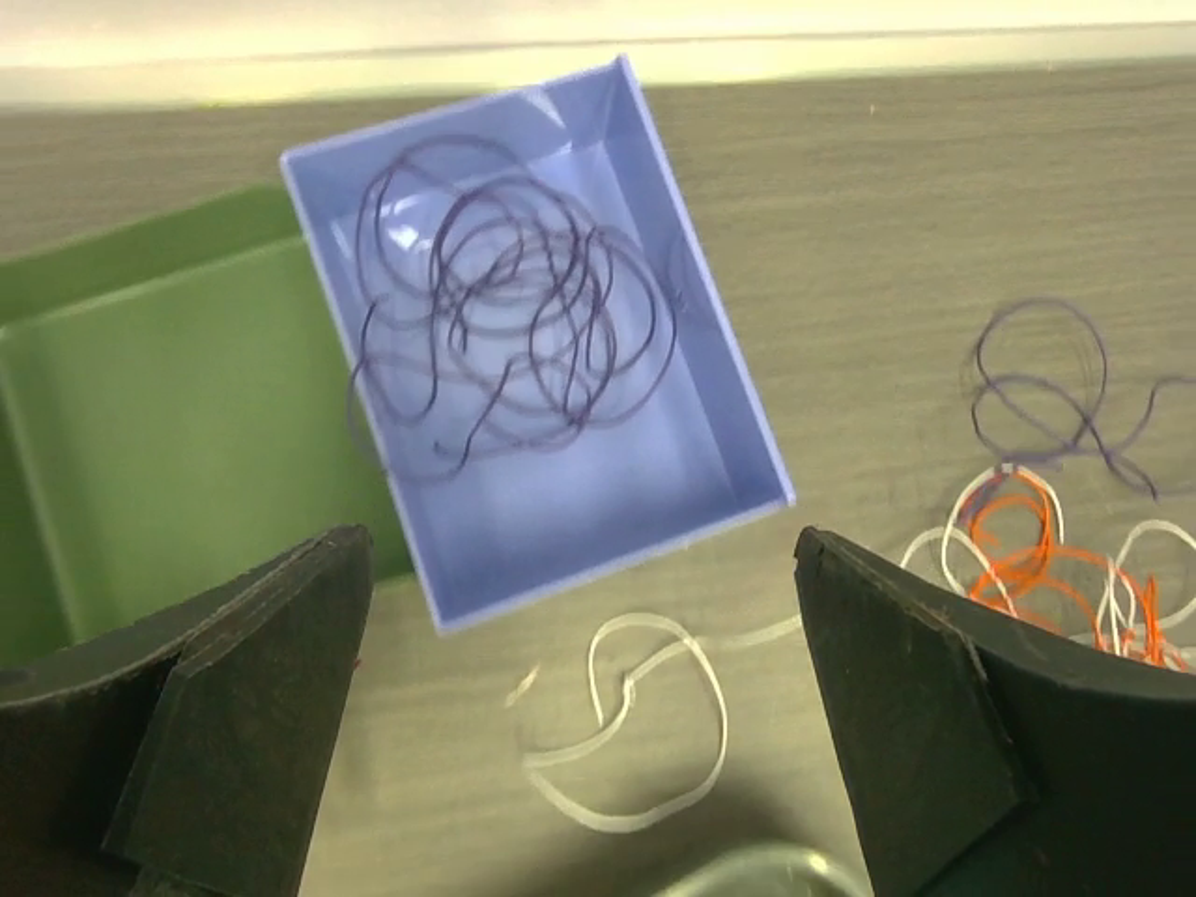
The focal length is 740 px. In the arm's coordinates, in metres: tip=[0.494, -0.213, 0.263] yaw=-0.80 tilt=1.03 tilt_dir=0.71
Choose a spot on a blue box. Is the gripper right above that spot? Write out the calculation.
Blue box: at (526, 524)
Spot straight below the gripper: (547, 556)
Error right in the picture ≈ -0.012 m
Error up in the picture ≈ 0.017 m
Picture right, in the arm's axes = (cos(yaw), sin(yaw)) = (cos(-0.80), sin(-0.80)) = (0.697, -0.717)
Picture up, in the arm's axes = (-sin(yaw), cos(yaw)) = (0.717, 0.697)
Move = error right × picture right + error up × picture up = -0.012 × (0.697, -0.717) + 0.017 × (0.717, 0.697) = (0.004, 0.020) m
Target = tip + move = (0.494, -0.213) + (0.004, 0.020) = (0.498, -0.193) m
Length of the move = √(0.004² + 0.020²) = 0.02040 m
Lined up (within 0.02 m)? 0.02040 ≥ 0.02, so no
